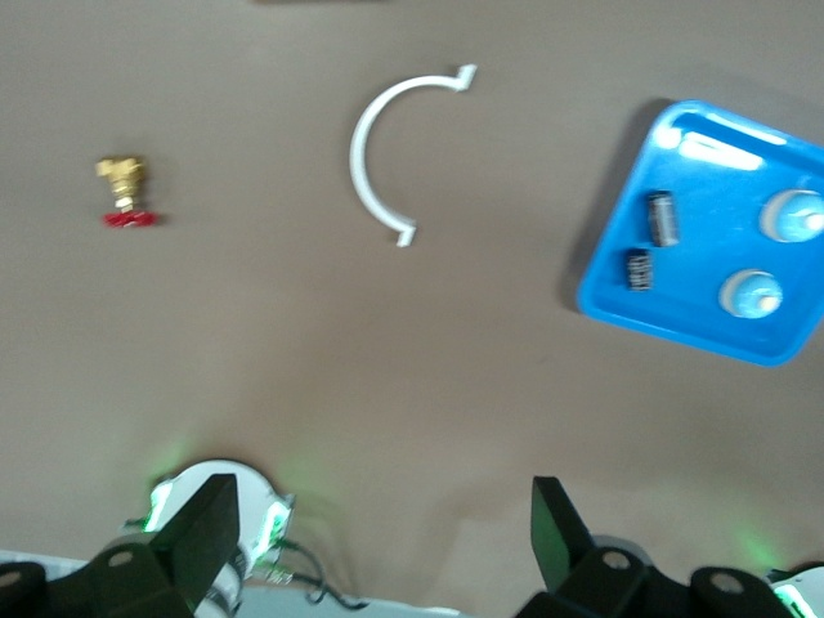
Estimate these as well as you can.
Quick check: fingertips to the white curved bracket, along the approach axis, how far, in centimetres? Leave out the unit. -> 40.6
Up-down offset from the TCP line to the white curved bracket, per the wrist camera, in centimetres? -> up by 13.3
